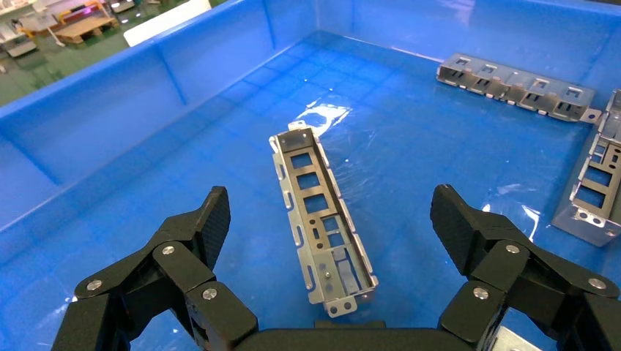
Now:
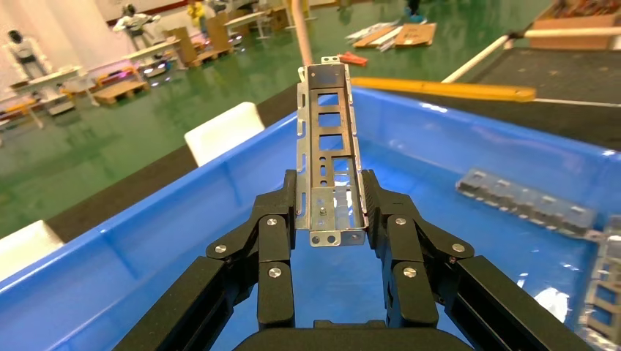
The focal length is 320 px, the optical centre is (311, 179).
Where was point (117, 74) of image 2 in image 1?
[81, 10]
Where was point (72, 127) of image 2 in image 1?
[39, 71]
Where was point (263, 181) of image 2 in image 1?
[211, 77]
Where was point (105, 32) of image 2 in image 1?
out of view
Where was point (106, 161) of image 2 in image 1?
hidden
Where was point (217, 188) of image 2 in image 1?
[148, 79]
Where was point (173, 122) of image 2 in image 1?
hidden
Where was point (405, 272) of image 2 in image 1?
on the gripper
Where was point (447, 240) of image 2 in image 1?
on the gripper
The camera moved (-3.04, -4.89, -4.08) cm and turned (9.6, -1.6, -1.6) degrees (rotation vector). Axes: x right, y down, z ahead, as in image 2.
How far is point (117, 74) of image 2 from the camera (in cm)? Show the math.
In image 1: (81, 10)
Lens distortion: small
With the camera's turn undone = (81, 10) rotated by (-9.6, 1.6, 1.6) degrees = (113, 70)
Shift in x = 113 - 117 = -4 px, too small to triangulate
Estimated depth ~ 413.1 cm
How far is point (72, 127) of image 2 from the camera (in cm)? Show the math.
In image 1: (39, 71)
Lens distortion: small
With the camera's turn undone = (39, 71) rotated by (-9.6, 1.6, 1.6) degrees = (67, 123)
Shift in x = 67 - 72 = -5 px, too small to triangulate
Estimated depth ~ 324.1 cm
